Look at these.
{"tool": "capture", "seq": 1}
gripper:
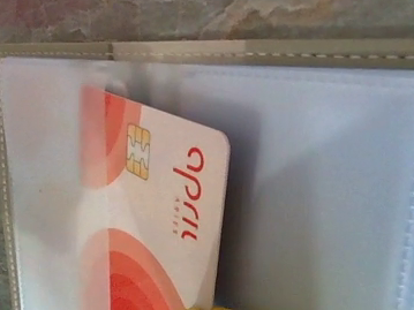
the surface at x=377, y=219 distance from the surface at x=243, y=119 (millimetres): 31
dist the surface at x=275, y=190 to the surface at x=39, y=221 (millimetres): 90
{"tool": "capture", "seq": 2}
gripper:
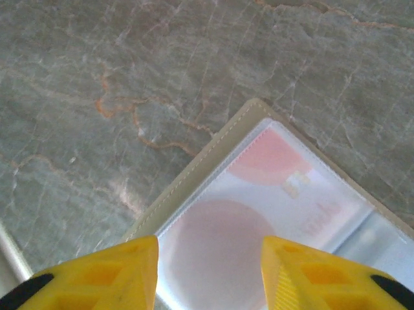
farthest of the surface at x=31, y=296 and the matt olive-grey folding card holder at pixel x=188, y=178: matt olive-grey folding card holder at pixel x=188, y=178
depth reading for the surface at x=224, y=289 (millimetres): 112
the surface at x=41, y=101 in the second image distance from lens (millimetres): 149
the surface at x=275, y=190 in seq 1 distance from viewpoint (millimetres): 87
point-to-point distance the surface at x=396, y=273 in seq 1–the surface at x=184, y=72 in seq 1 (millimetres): 58
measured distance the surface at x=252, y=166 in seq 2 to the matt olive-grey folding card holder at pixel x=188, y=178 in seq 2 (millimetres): 34
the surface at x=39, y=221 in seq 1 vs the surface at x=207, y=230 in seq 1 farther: surface at x=39, y=221 in seq 1
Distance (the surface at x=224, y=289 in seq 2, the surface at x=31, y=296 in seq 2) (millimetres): 78
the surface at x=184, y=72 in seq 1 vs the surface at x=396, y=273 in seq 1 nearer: surface at x=396, y=273 in seq 1
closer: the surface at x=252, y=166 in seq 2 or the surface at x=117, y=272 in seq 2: surface at x=117, y=272 in seq 2
